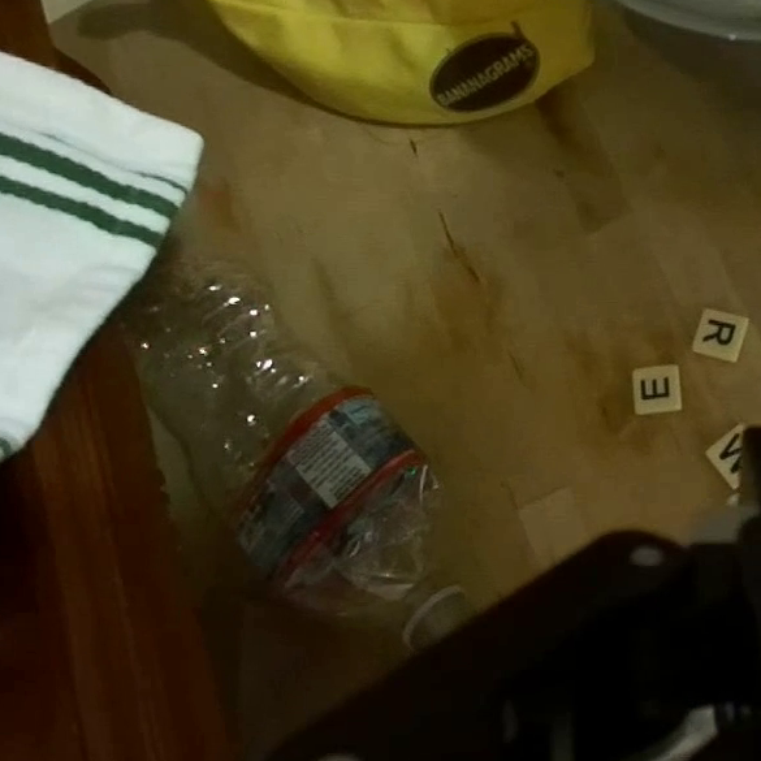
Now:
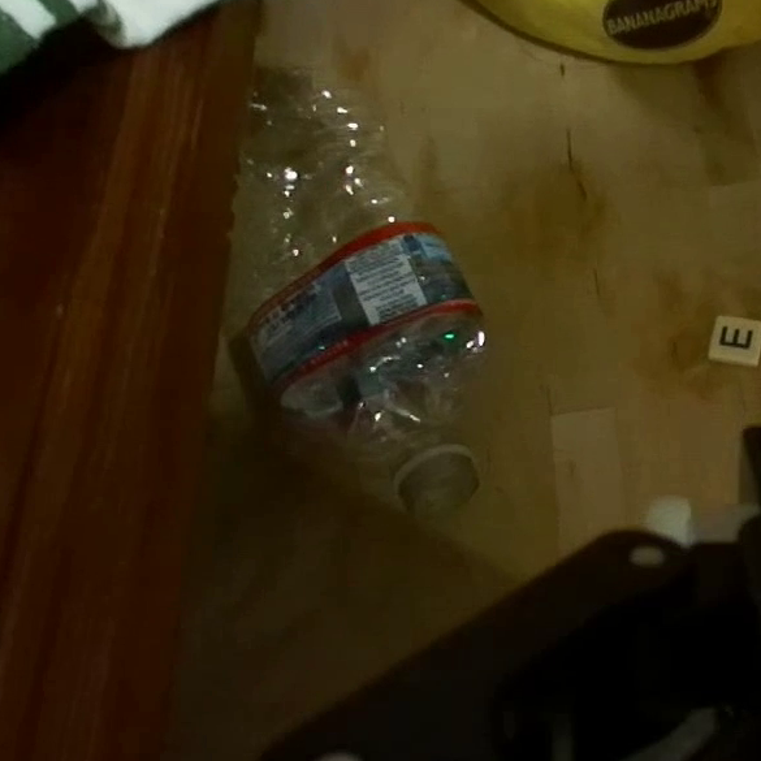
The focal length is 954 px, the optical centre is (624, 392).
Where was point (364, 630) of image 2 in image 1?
hidden
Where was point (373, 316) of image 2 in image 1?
[330, 499]
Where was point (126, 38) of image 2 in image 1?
[17, 441]
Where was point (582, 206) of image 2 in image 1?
[478, 290]
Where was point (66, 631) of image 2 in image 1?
out of view
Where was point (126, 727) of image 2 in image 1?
out of view
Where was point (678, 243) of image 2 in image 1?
[577, 303]
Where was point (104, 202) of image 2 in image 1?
[67, 602]
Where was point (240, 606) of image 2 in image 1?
out of view
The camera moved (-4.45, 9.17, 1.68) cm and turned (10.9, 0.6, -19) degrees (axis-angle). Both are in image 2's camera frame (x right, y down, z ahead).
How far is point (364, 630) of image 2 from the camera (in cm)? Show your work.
Same point in image 1: hidden, so can't triangulate
Estimated depth ≈ 32.0 cm
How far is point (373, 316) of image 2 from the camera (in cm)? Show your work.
Same point in image 1: (330, 499)
Lens distortion: small
Corrected for the turn = (330, 499) rotated by (-10.9, -0.6, 19) degrees = (260, 577)
Parallax in y = 577 − 316 = 261 px
Pixels from centre = 577 − 392 = 185 px
Depth = (focal length × move down − pixels from centre × move ahead) ÷ parallax = (954 × 9.17 − 185 × 1.68) ÷ 261 = (8748.18 − 310.8) ÷ 261 = 8437.38 ÷ 261 = 32.3 cm
